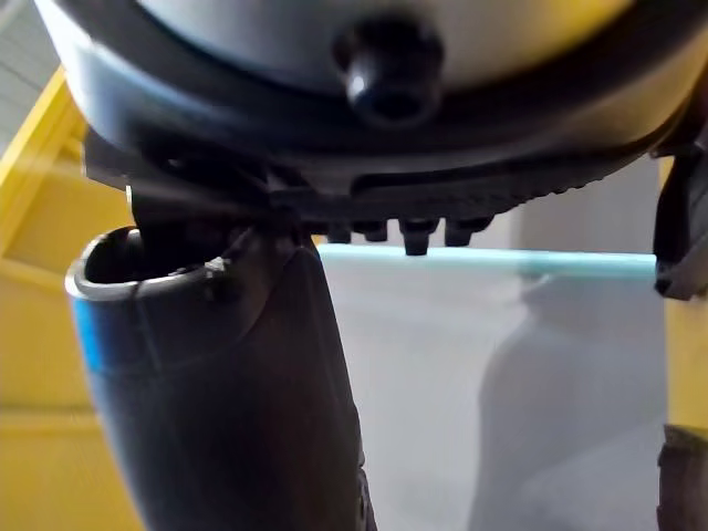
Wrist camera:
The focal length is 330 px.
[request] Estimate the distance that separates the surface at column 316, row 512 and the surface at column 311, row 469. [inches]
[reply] 0.6 inches
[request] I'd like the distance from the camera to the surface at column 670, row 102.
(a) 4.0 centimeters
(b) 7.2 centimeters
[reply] (b) 7.2 centimeters
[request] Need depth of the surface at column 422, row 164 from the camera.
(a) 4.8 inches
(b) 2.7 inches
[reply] (b) 2.7 inches
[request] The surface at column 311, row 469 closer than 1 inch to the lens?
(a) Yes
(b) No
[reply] (b) No
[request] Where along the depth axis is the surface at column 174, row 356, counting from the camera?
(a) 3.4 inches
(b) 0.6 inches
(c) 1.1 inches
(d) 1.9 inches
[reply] (d) 1.9 inches
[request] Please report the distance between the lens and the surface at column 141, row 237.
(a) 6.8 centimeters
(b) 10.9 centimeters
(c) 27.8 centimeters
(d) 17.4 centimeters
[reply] (a) 6.8 centimeters
